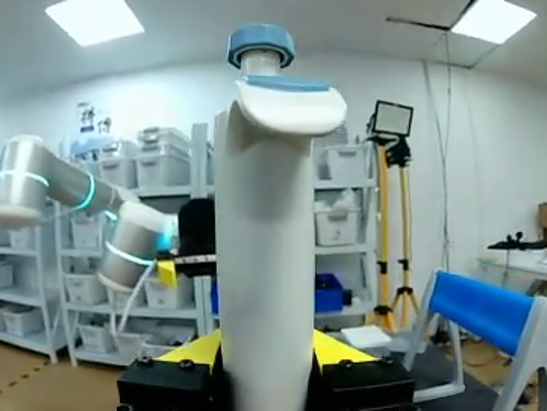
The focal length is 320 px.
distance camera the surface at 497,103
8.7 ft.
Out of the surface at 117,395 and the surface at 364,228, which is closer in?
The surface at 117,395.
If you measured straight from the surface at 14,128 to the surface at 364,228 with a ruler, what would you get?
12.4 ft.
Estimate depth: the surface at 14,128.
8.7 ft.
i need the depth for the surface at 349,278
8.3 ft.
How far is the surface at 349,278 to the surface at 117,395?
6.5 ft.
